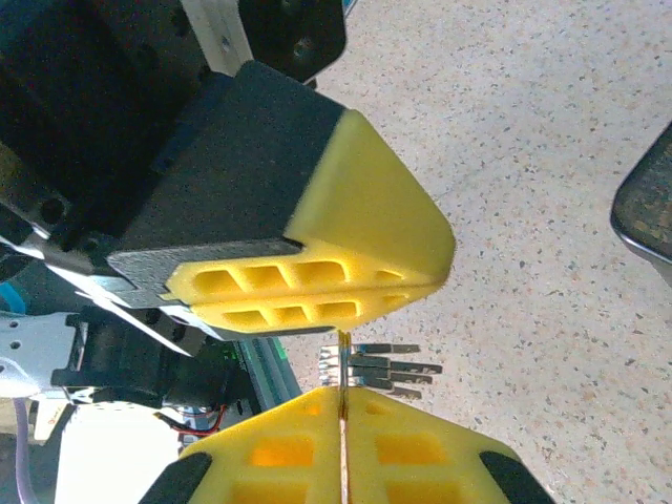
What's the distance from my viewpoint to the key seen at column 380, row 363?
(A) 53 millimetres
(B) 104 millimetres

B

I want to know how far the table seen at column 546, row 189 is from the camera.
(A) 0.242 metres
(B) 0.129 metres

A

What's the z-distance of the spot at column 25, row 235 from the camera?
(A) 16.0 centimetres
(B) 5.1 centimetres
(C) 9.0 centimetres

C

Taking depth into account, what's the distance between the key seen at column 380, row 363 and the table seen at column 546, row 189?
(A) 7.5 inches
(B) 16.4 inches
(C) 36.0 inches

A

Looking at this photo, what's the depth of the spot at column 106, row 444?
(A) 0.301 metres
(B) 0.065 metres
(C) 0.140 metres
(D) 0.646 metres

D

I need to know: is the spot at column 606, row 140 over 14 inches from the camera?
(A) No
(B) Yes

A

